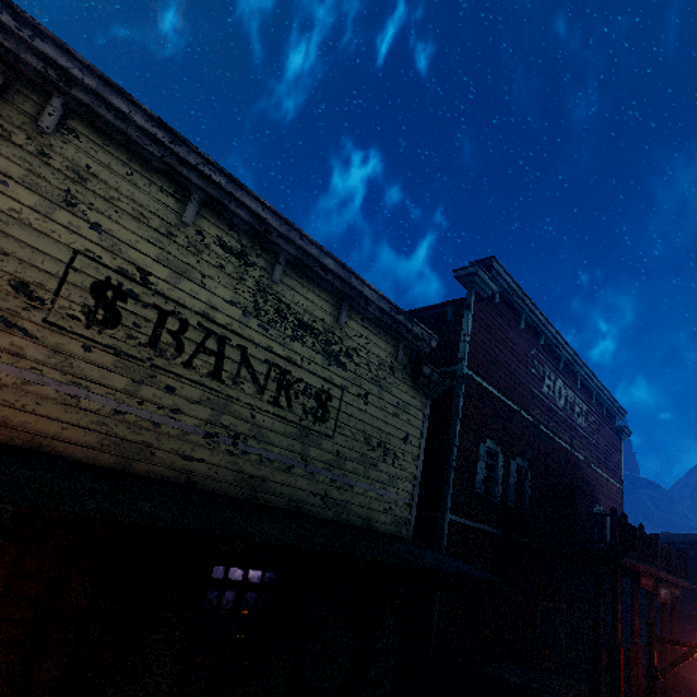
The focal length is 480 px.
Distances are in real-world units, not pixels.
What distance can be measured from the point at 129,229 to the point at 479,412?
10.0 metres

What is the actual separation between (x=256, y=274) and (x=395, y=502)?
5.52 metres

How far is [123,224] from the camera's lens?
6.95 metres

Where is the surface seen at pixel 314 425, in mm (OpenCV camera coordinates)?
(-589, 1447, 8842)

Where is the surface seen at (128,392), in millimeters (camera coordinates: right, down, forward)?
(-2883, 613, 6613)

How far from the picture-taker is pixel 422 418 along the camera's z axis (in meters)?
11.3

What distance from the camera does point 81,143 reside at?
22.1ft

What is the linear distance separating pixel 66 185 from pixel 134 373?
2.48m

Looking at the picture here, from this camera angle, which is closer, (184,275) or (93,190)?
(93,190)

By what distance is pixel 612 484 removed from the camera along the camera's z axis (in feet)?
71.3

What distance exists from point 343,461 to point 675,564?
49.3 feet

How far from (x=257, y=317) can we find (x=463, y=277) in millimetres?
7889

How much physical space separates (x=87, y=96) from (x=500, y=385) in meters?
12.2

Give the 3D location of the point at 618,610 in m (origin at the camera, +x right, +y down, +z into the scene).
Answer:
(7.39, 7.19, 12.15)

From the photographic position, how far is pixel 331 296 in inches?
380

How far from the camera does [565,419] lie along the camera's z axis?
18354 millimetres

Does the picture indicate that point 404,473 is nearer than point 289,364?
No

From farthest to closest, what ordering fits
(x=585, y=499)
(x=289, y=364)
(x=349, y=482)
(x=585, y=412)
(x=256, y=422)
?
(x=585, y=412), (x=585, y=499), (x=349, y=482), (x=289, y=364), (x=256, y=422)

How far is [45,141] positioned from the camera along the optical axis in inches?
253

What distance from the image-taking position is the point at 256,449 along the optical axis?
785 centimetres

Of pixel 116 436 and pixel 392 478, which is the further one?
pixel 392 478

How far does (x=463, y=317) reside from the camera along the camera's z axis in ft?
45.5

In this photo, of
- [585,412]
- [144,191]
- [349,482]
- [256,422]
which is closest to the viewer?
[144,191]
